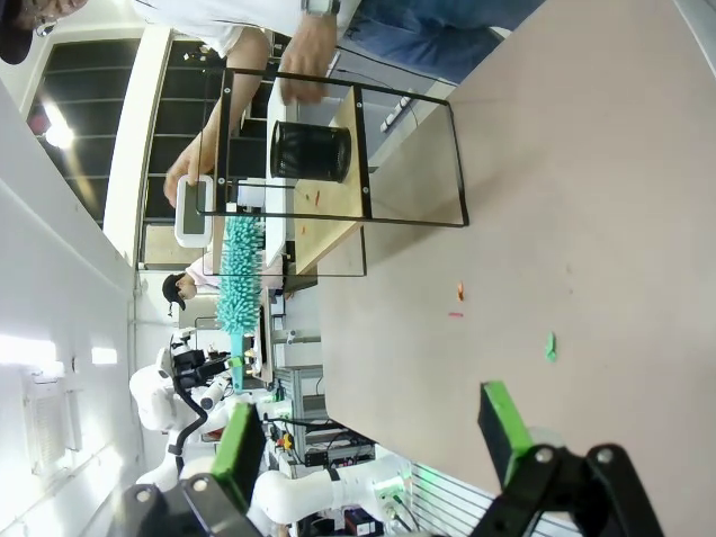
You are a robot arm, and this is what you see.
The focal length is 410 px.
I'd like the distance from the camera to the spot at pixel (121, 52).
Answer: 468.0 cm.
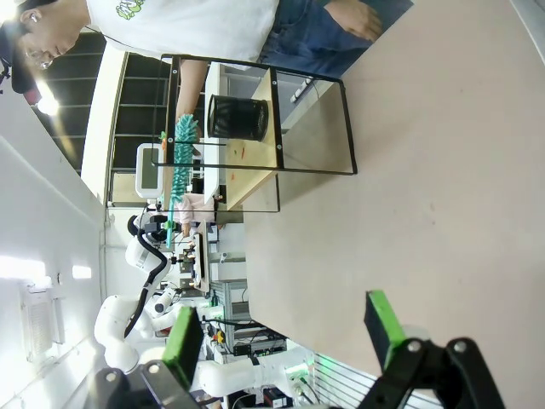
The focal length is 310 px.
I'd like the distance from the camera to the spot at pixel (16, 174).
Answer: 205.4 cm.
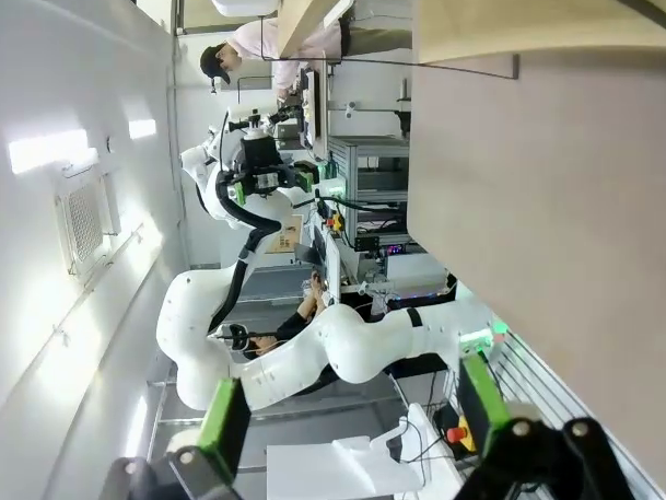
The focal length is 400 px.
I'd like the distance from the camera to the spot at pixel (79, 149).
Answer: 245.7 cm.
